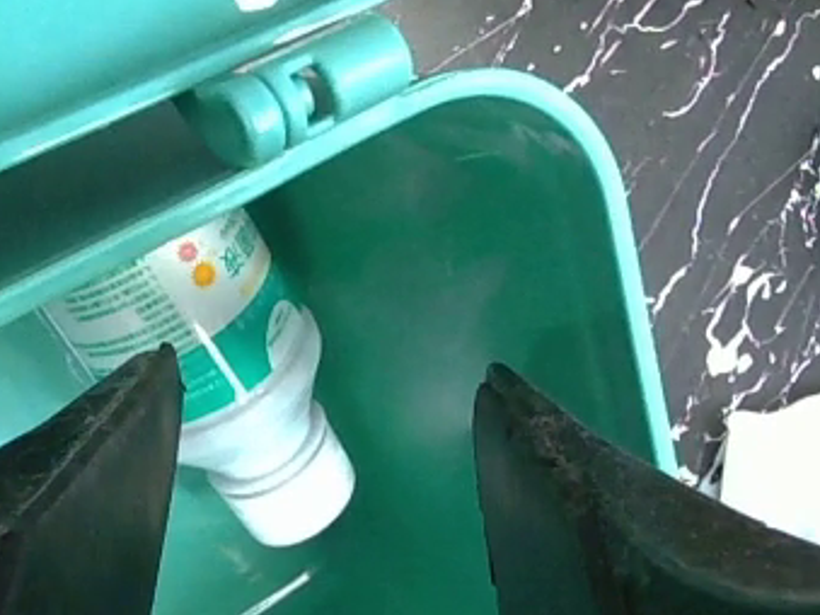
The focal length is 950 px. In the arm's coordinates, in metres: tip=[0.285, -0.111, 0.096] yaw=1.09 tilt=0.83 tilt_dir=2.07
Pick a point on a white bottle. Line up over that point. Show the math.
White bottle: at (209, 294)
Going straight down, the gripper lands at: (230, 331)
Offset right in the image ≈ -0.004 m
Offset up in the image ≈ 0.008 m
Image right, in the arm's axes = (cos(yaw), sin(yaw)) = (cos(1.09), sin(1.09)) = (0.462, 0.887)
Image up, in the arm's axes = (-sin(yaw), cos(yaw)) = (-0.887, 0.462)
Move = offset right × image right + offset up × image up = -0.004 × (0.462, 0.887) + 0.008 × (-0.887, 0.462) = (-0.009, 0.000) m
Target = tip + move = (0.285, -0.111) + (-0.009, 0.000) = (0.276, -0.111) m
Distance to move = √((-0.009)² + 0.000²) = 0.009 m
Lined up before the move (within 0.02 m)? 0.009 < 0.02, so yes
